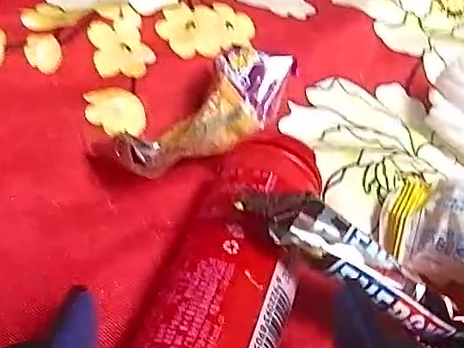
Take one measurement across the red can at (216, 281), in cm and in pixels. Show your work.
Real size: about 3.2 cm
Edges: (172, 261), (288, 314)
Size in the image = sqrt((288 - 172)^2 + (314 - 261)^2) = 128 px
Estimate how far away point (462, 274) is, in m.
0.16
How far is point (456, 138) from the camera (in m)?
0.23
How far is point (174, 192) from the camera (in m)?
0.17
